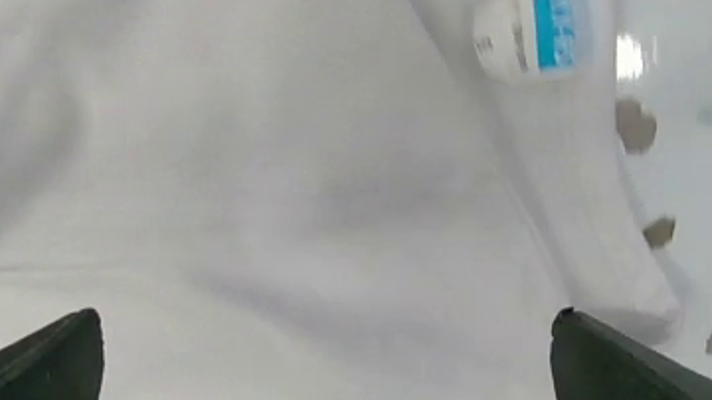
From the camera's view, the hand is located, with respect to the blue printed label, on the left.
In this picture, the blue printed label is positioned, with respect to the cloth seen at (46,36), to the right.
